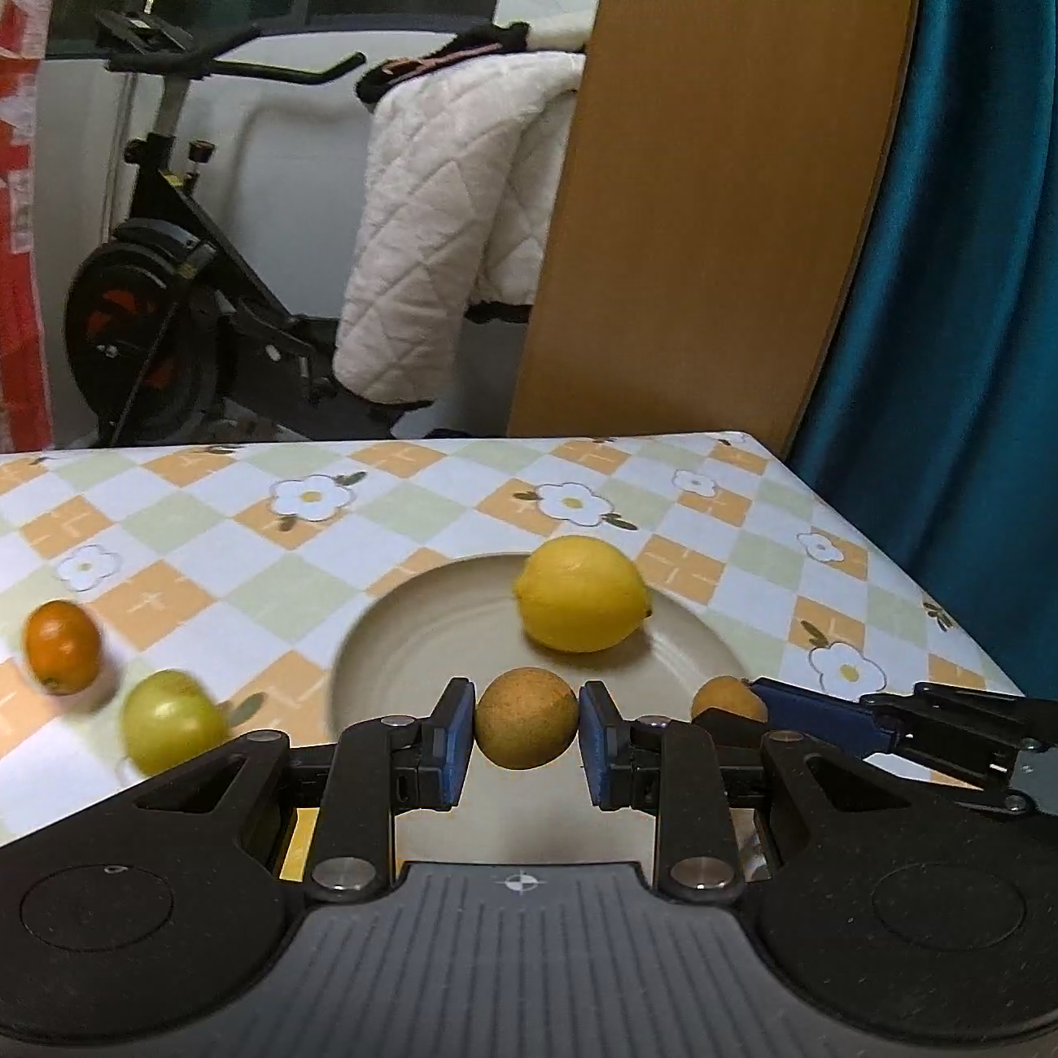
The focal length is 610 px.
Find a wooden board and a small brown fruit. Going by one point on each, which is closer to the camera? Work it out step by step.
Wooden board: pixel (729, 141), depth ≈ 45.7 cm
Small brown fruit: pixel (526, 714), depth ≈ 14.4 cm
Compare the depths: 14.4 < 45.7
Closer to the camera: small brown fruit
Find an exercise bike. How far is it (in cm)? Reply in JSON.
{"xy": [168, 321], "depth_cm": 94.8}
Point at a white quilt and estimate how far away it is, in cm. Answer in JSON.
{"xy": [466, 145], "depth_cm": 60.3}
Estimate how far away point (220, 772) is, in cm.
8.4
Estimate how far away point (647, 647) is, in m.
0.311
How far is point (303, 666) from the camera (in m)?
0.271
